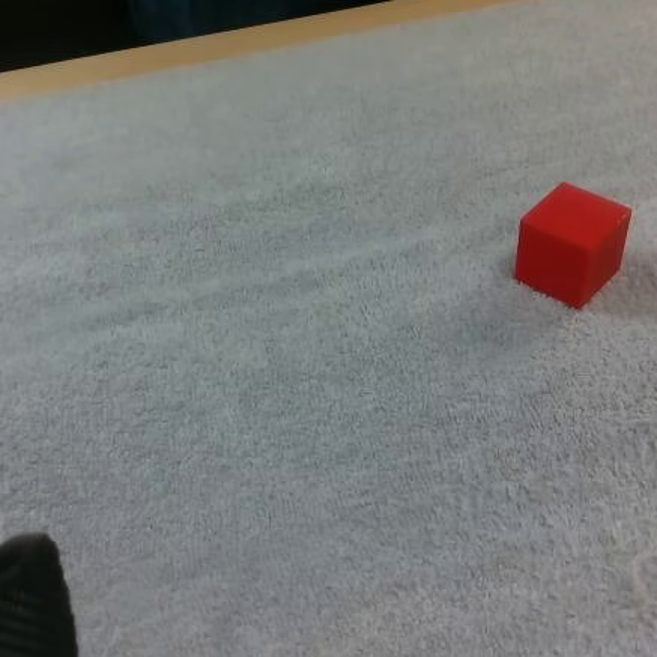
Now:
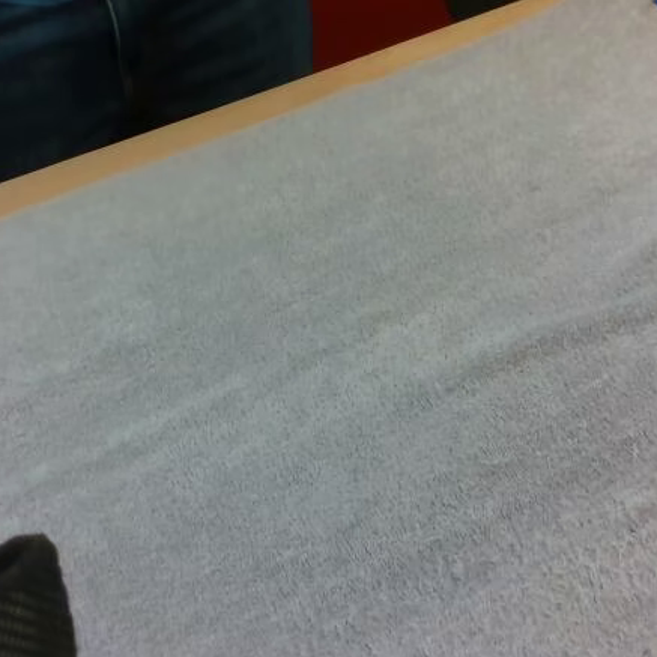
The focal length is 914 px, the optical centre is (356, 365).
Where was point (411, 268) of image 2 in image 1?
[651, 152]
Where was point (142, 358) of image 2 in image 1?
[335, 199]
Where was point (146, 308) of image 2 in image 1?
[348, 155]
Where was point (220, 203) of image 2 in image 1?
[443, 71]
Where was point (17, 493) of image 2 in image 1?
[184, 301]
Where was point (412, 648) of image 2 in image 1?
[597, 528]
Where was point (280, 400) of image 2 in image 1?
[478, 258]
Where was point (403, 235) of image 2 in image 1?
[646, 120]
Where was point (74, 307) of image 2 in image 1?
[274, 145]
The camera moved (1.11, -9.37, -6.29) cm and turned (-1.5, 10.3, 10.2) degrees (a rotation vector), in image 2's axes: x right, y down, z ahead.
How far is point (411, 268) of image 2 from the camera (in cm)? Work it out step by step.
Same point in image 1: (651, 152)
Lens distortion: small
Without the rotation = (651, 152) rotated by (1.5, -10.3, -10.2) degrees = (437, 102)
Disparity in y = 102 - 268 = -166 px
Pixels from centre = 102 - 365 = -263 px
Depth = (focal length × move down - pixels from centre × move ahead) / disparity = (914 × (-9.37) - (-263) × (-6.29)) / (-166) = (-8564.18 - 1654.27) / (-166) = -10218.45 / (-166) = 61.6 cm
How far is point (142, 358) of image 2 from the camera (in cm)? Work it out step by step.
Same point in image 1: (335, 199)
Lens distortion: small
Without the rotation = (335, 199) rotated by (1.5, -10.3, -10.2) degrees = (136, 191)
Disparity in y = 191 - 358 = -167 px
Pixels from centre = 191 - 365 = -174 px
Depth = (focal length × move down - pixels from centre × move ahead) / disparity = (914 × (-9.37) - (-174) × (-6.29)) / (-167) = (-8564.18 - 1094.46) / (-167) = -9658.64 / (-167) = 57.8 cm
